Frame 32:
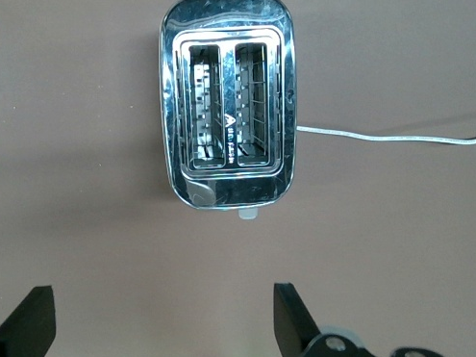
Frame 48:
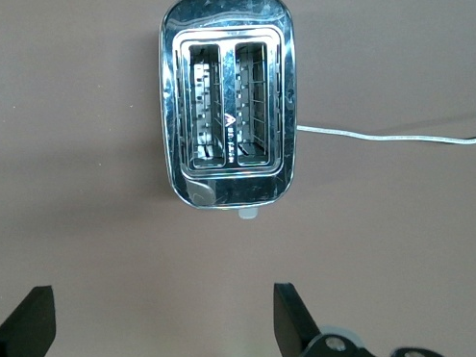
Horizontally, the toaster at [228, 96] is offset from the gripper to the right.
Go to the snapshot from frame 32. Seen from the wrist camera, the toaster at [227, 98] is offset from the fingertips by 6 centimeters right.
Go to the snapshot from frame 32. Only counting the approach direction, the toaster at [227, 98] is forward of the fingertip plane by 27 centimeters.
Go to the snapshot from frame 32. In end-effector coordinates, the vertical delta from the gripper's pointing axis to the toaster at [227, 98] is 9 centimeters up.
